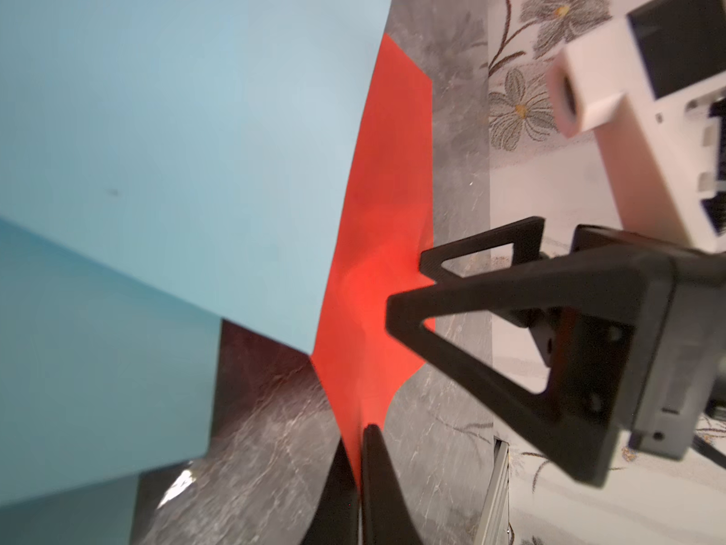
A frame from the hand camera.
Q1. Where in the image do you see a light blue paper, and how far from the camera (in mm)? If something is missing from the image, reply "n/a".
A1. (150, 165), 62 millimeters

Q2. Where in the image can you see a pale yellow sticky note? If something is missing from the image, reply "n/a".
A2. n/a

Q3. What's the depth of pixel (678, 280) in this frame? Use mm. No need to be exact.
A3. 73 millimeters

Q4. Compare the depth of pixel (535, 507) and pixel (286, 431); which is closer to the camera?
A4. Pixel (286, 431)

